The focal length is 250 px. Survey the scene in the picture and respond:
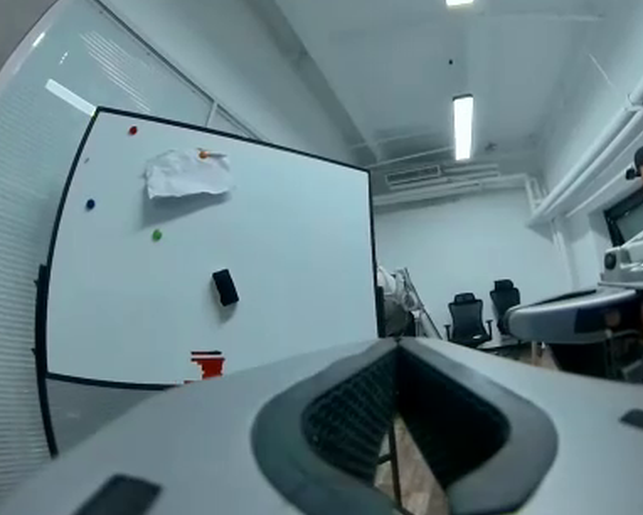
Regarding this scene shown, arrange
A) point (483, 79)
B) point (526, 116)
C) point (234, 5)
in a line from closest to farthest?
point (234, 5)
point (483, 79)
point (526, 116)

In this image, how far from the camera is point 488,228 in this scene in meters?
2.86

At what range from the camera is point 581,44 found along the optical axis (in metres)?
0.99

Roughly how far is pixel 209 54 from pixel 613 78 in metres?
3.06

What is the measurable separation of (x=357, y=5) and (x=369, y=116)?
4.386 ft

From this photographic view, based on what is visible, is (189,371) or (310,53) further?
(310,53)

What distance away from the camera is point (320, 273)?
36.68 inches

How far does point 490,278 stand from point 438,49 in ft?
9.02

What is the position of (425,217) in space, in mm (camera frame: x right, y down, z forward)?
(1407, -529, 3262)

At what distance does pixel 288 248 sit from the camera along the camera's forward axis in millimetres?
909

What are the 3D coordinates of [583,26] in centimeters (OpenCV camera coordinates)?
(206.3, -191.5, 83.0)

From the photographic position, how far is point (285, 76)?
209.1 centimetres

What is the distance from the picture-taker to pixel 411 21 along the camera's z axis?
142.6cm

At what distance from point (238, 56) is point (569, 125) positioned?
328.3 cm

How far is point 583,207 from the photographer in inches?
71.75

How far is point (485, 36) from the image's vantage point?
1.32m

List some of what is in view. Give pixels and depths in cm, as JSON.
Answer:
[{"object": "crumpled paper", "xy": [187, 174], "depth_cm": 79.7}]

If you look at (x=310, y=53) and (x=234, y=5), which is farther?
(x=310, y=53)
